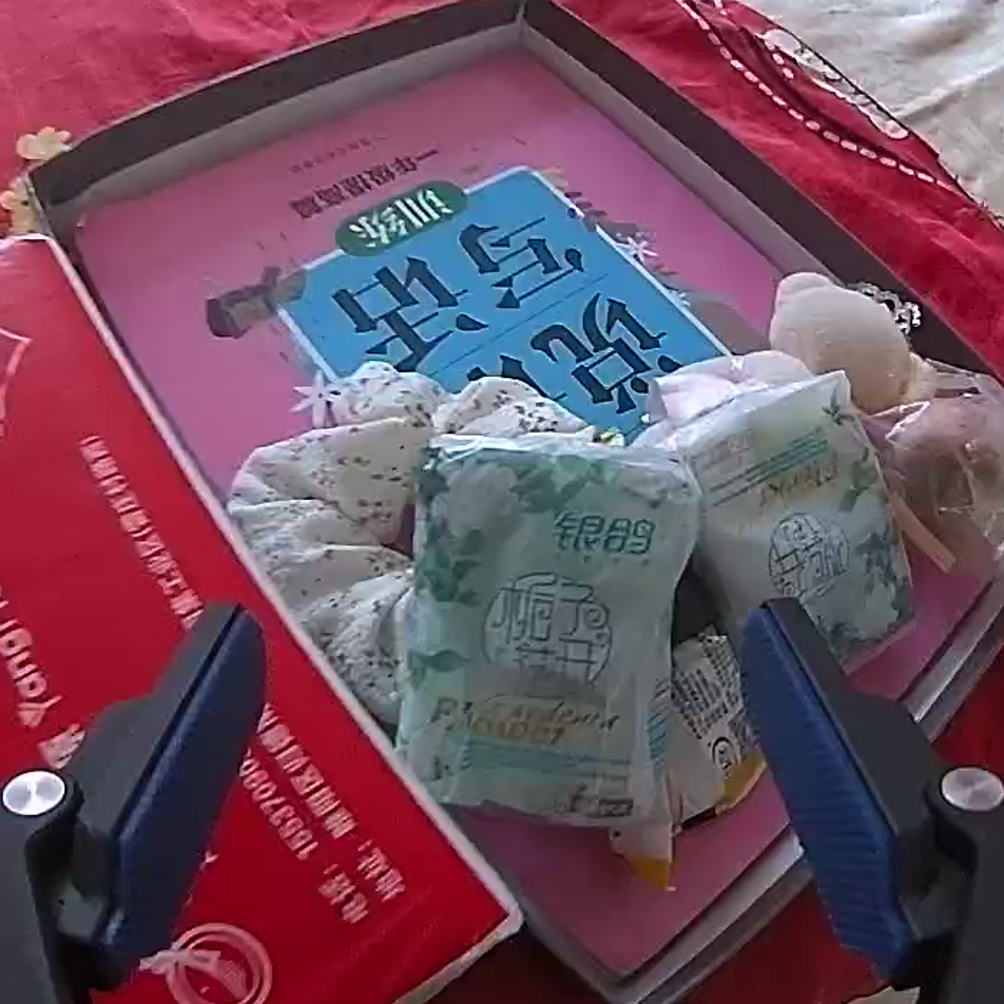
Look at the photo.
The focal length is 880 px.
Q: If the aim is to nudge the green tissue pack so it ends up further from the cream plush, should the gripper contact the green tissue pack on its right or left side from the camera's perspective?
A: right
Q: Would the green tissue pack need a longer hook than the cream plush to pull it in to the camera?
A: no
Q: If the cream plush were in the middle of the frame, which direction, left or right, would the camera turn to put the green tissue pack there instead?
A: left
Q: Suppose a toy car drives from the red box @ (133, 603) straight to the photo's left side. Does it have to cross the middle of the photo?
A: no
